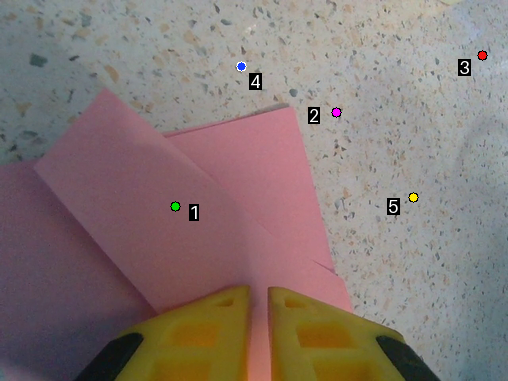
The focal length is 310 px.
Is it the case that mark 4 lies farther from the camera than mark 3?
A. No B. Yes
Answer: A
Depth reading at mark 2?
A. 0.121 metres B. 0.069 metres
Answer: A
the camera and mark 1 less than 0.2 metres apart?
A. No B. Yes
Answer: B
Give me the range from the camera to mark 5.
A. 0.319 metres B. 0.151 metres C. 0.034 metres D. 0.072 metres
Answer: B
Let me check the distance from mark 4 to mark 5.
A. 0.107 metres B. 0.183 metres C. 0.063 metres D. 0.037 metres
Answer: A
